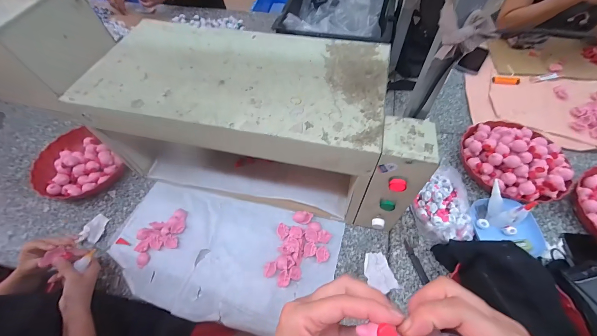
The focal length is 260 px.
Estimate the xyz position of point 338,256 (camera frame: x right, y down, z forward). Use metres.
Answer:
(0.091, 0.199, 0.580)

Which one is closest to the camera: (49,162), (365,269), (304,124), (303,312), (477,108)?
(303,312)

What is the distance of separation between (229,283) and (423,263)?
42.8 cm

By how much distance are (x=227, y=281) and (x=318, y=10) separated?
1.128m

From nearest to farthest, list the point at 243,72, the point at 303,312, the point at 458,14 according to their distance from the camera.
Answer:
the point at 303,312 → the point at 458,14 → the point at 243,72

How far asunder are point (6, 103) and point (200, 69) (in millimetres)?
927

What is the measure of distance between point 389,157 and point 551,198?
50.8cm

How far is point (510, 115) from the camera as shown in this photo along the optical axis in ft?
2.614

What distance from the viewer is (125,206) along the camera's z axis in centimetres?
67.1

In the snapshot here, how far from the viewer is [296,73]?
493 mm

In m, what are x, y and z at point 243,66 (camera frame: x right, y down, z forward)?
(-0.107, -0.199, 0.505)

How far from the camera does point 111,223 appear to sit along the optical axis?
648mm

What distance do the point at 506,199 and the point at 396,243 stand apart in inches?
11.25

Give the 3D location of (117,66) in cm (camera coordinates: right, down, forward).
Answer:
(-36.3, -20.4, 51.6)

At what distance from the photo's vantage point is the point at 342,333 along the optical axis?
21.4 cm

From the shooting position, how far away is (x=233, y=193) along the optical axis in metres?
0.659

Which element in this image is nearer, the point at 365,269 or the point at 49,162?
the point at 365,269

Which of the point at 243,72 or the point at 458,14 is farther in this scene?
the point at 243,72

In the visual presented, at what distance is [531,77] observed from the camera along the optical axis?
88.8 cm

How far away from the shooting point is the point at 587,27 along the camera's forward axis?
3.185 feet

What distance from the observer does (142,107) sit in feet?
1.501

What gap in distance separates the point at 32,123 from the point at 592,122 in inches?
68.27

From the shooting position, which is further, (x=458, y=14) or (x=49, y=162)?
(x=49, y=162)
